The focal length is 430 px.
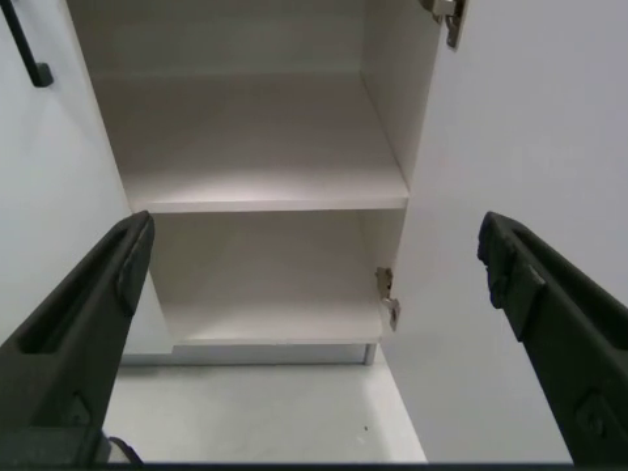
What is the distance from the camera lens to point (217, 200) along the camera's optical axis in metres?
0.55

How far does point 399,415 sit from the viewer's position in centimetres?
73.2

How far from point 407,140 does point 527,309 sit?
0.51 metres

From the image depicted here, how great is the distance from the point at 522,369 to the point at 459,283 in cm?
11.4

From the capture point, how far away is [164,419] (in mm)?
737

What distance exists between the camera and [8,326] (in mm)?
656

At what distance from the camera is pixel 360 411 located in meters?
0.74

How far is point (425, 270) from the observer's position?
21.75 inches

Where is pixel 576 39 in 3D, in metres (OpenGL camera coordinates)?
(0.172, 0.129, -0.289)

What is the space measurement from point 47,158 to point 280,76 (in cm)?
52.6

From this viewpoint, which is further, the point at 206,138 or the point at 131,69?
the point at 131,69

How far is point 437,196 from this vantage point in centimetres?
50.2

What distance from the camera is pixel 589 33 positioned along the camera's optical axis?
0.914 feet

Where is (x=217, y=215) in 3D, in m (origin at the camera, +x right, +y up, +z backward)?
(-0.208, 0.043, -0.912)

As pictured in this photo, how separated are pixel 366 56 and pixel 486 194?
1.738ft

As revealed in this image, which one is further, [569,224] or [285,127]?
[285,127]

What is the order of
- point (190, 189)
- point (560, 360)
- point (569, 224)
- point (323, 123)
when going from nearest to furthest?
point (560, 360)
point (569, 224)
point (190, 189)
point (323, 123)

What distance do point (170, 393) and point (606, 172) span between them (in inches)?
29.29

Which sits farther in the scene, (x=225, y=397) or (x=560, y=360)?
(x=225, y=397)

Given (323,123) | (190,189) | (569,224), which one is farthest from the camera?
(323,123)

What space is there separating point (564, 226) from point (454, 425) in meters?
0.31

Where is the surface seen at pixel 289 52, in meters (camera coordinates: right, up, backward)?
(-0.051, 0.377, -0.881)

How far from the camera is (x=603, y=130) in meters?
0.28
